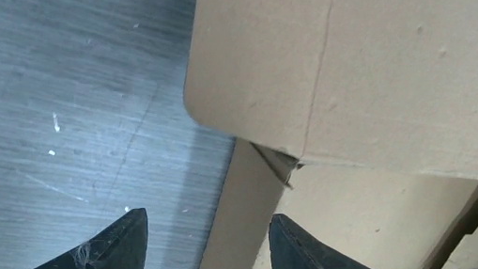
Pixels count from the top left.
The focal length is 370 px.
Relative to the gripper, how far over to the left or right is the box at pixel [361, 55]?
6.8 cm to the right
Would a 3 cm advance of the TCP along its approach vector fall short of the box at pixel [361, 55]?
yes
